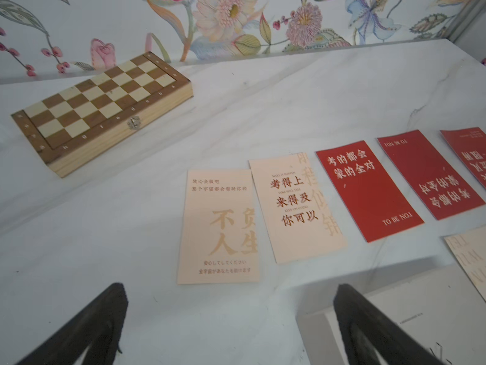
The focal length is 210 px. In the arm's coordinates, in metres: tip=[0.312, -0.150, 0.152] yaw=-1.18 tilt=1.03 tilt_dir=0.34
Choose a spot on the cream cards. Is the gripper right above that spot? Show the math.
Cream cards: pixel (219, 226)
Spot straight below the gripper: (226, 308)
Offset right in the picture ≈ -0.012 m
Offset up in the picture ≈ 0.085 m
Picture right, in the arm's axes = (cos(yaw), sin(yaw)) = (cos(-1.18), sin(-1.18)) = (0.381, -0.925)
Picture up, in the arm's axes = (-sin(yaw), cos(yaw)) = (0.925, 0.381)
Move = offset right * picture right + offset up * picture up = -0.012 * (0.381, -0.925) + 0.085 * (0.925, 0.381) = (0.074, 0.043) m
Target = tip + move = (0.312, -0.150) + (0.074, 0.043) = (0.386, -0.107) m
Length of the move = sqrt(0.074^2 + 0.043^2) = 0.086 m
Lined up (within 0.02 m)? 0.086 >= 0.02, so no
